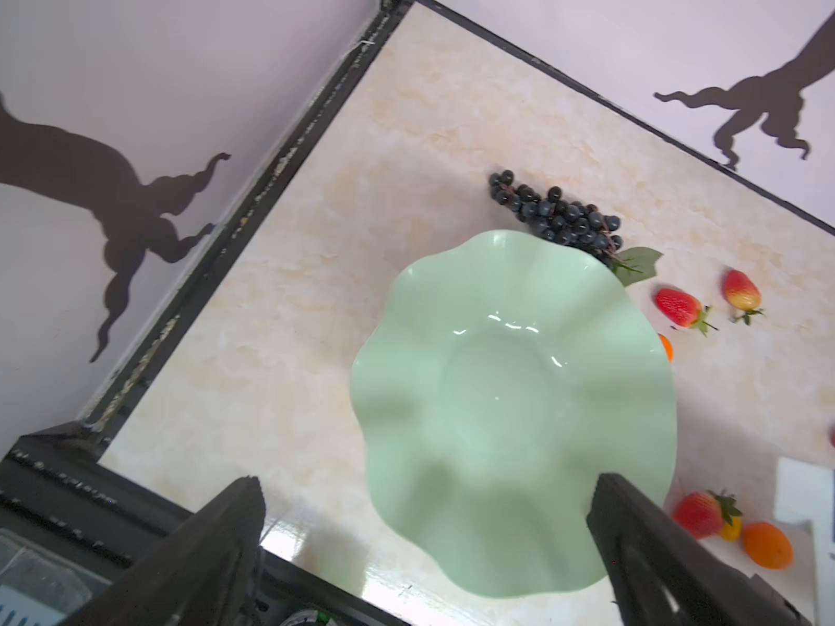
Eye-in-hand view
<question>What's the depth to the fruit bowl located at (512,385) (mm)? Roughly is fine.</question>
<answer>312 millimeters</answer>
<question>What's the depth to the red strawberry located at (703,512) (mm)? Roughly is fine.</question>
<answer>387 millimeters</answer>
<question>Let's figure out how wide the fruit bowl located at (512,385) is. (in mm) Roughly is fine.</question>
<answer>224 millimeters</answer>
